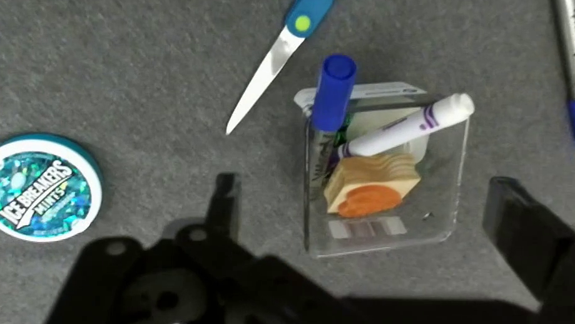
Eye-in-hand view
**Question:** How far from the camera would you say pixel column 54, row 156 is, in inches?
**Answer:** approximately 11.9 in

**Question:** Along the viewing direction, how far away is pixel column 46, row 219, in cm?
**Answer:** approximately 32.0 cm

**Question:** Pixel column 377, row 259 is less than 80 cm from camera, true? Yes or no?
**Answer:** yes

